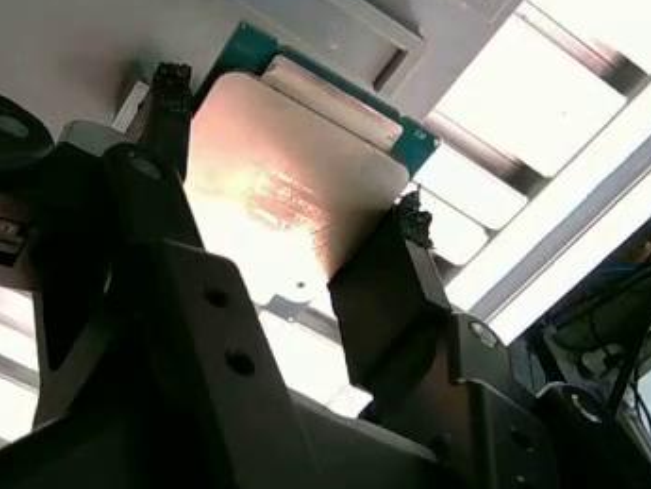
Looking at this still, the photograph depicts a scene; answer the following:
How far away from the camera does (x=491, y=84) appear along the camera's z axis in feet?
0.721

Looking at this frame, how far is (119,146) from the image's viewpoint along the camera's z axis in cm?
11.2

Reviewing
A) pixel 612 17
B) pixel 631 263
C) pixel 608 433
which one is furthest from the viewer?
pixel 631 263

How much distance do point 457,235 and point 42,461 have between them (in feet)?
0.647

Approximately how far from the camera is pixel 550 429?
0.109 meters

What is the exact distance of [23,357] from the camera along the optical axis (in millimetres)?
261

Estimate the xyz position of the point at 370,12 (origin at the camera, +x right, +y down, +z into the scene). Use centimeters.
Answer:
(1.1, -5.7, 18.6)

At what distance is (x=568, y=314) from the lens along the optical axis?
1296 millimetres

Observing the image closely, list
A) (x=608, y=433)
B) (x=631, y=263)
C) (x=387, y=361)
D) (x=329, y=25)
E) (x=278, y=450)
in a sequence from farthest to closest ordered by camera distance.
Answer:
(x=631, y=263), (x=329, y=25), (x=387, y=361), (x=608, y=433), (x=278, y=450)

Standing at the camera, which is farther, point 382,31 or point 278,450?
point 382,31

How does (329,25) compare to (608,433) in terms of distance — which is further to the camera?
(329,25)

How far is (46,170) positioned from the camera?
0.105 m

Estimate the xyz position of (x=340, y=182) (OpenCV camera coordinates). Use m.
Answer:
(0.003, -0.012, 0.148)

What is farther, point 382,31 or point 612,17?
point 612,17

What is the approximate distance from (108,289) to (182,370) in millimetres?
22

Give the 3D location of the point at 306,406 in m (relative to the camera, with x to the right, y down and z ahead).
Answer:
(-0.002, 0.019, 0.087)

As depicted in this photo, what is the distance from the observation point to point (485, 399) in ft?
0.330

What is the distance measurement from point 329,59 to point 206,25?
1.32 inches

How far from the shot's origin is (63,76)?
0.647 ft

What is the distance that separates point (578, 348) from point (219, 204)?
4.311 feet

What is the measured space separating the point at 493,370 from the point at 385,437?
0.028 m

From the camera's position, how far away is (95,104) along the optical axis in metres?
0.203

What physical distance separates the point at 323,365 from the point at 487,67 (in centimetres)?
12.0
